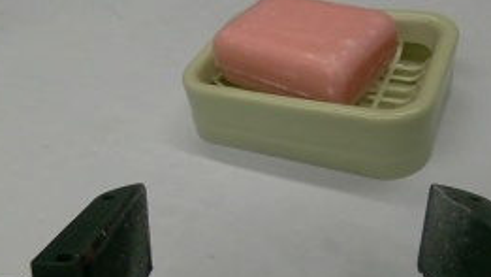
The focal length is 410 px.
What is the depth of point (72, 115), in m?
0.26
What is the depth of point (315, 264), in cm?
16.1
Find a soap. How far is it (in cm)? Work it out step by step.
Position in the image: (303, 48)
Endpoints: (216, 32), (389, 63)
Apparent size = sqrt((389 - 216)^2 + (63 - 32)^2) = 176 px
Physical size ≈ 8.3 cm
Depth = focal length * physical size / apparent size = 410 * 8.3 / 176 = 19.3 cm
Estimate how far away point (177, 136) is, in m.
0.23
